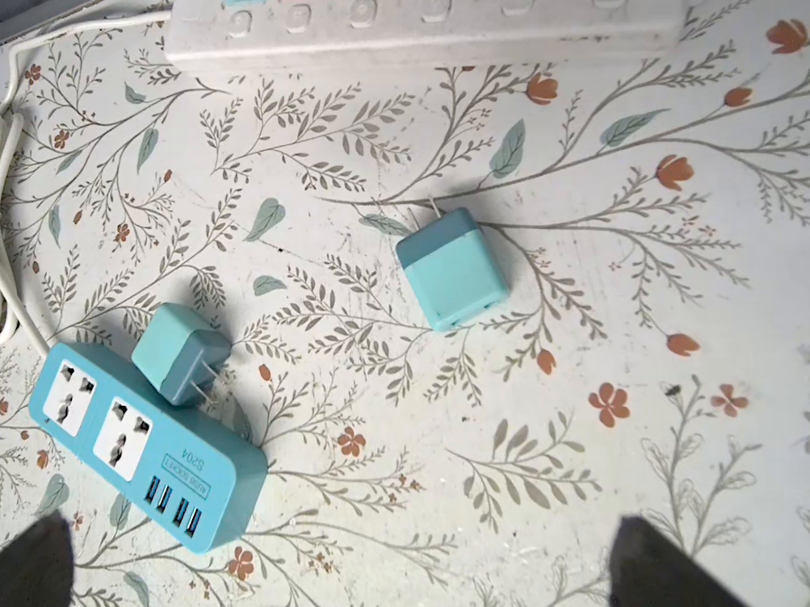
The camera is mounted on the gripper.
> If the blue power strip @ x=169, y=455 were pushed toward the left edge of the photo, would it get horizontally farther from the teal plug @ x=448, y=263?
Yes.
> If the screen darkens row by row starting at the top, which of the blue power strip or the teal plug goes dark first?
The teal plug.
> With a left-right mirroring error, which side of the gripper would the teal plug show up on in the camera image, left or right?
Left.
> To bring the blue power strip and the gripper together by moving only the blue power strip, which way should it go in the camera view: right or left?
Right.
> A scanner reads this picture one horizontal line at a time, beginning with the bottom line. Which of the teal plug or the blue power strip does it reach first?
The blue power strip.
